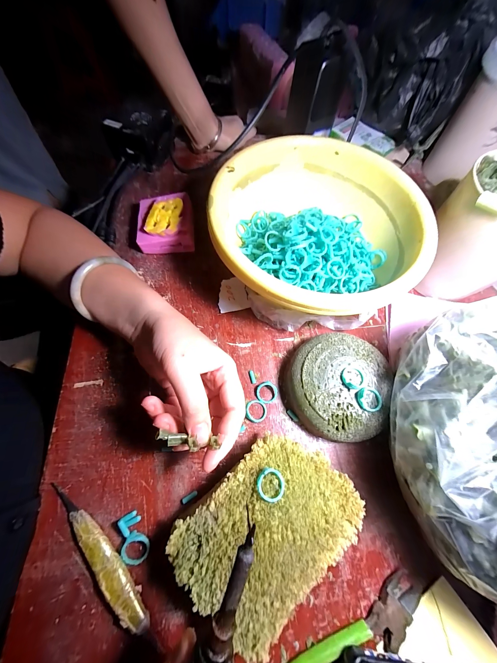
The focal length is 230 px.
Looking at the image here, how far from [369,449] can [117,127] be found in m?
0.519

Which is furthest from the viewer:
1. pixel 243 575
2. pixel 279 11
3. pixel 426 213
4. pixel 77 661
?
pixel 279 11

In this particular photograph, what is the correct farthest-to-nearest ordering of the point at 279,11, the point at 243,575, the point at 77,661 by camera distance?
1. the point at 279,11
2. the point at 77,661
3. the point at 243,575

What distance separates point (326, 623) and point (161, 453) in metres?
0.187

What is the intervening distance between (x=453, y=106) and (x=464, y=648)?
614mm

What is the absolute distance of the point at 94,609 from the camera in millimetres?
179

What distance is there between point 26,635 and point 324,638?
0.225m

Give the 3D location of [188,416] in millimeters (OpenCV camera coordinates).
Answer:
(-44, 61, 166)

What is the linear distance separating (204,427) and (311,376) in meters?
0.109

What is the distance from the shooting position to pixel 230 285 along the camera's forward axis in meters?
0.294

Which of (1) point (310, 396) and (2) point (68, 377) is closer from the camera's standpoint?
(1) point (310, 396)

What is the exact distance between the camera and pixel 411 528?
0.206 m

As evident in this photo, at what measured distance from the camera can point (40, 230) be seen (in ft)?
0.784

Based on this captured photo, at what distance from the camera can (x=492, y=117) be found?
29.1 centimetres

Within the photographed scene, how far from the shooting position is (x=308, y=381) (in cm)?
22.0

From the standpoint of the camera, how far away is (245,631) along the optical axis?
152 millimetres

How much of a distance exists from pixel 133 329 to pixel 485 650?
372 mm

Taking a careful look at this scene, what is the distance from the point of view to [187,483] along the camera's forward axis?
213 mm

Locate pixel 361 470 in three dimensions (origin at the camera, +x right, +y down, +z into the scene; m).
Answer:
(0.110, 0.136, 0.224)

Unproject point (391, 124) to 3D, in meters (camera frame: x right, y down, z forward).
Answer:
(0.232, -0.335, 0.372)

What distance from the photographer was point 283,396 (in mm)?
247

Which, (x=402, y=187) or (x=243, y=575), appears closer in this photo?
(x=243, y=575)

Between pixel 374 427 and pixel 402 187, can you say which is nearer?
pixel 374 427
